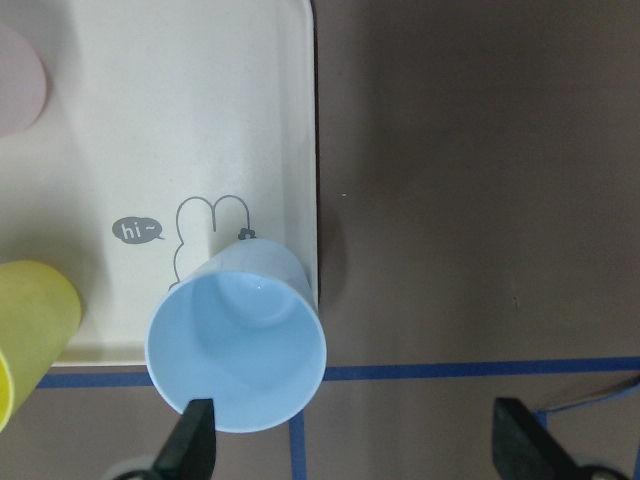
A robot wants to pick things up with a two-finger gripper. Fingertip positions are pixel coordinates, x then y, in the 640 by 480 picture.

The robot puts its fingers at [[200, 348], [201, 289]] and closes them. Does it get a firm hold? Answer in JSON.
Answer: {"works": false, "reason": "too_narrow"}

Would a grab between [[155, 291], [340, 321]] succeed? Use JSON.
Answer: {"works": true}

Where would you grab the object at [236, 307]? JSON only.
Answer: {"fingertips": [[180, 265], [329, 309]]}

